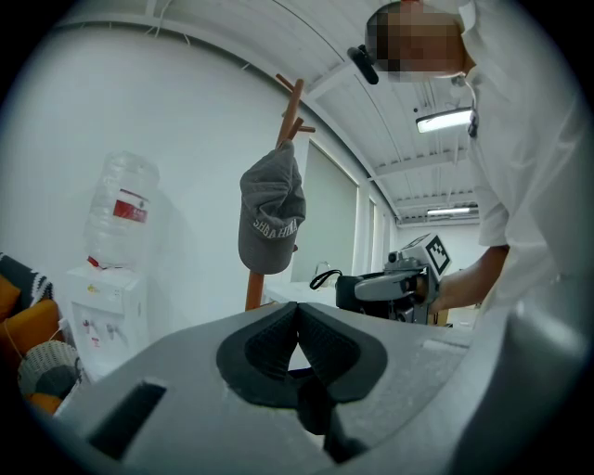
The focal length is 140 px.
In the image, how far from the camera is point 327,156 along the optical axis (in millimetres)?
1938

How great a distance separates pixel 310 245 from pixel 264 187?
4.517 feet

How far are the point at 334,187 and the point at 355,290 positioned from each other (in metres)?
2.062

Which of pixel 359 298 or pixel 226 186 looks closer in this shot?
pixel 359 298

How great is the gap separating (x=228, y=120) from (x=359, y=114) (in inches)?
66.01

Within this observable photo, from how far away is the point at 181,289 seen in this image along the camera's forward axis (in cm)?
64.0

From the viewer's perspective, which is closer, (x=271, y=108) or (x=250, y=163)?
(x=250, y=163)

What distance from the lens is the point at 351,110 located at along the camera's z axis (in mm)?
1429

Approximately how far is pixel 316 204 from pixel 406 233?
4.560 meters

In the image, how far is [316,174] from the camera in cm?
171.2

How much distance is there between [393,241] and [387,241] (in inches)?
20.52

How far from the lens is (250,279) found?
28.8 centimetres

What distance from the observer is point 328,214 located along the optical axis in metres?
1.844

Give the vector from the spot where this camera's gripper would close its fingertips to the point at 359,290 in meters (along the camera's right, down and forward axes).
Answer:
(0.073, 0.019, 0.057)

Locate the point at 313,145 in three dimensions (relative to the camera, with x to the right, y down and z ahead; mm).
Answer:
(212, -1235, 1720)

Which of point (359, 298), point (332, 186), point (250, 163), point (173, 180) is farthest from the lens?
point (332, 186)

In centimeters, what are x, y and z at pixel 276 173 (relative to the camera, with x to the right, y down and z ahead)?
(-3.6, -10.2, 22.1)

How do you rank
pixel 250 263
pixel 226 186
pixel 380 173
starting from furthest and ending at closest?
pixel 380 173 → pixel 226 186 → pixel 250 263

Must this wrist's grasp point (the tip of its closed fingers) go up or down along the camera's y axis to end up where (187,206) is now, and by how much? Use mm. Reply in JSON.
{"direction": "up", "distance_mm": 223}

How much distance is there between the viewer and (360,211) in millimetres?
2570

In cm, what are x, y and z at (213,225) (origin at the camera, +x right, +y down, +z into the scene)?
(-52.8, -5.8, 79.6)

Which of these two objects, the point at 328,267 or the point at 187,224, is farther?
the point at 328,267

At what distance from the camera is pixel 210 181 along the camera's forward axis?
78.2cm

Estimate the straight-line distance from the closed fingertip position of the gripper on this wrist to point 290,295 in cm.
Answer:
88.0

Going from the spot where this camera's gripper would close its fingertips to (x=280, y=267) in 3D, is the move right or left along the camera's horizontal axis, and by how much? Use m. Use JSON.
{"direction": "left", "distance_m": 0.044}

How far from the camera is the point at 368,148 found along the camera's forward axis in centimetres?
204.6

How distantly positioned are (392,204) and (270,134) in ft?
12.291
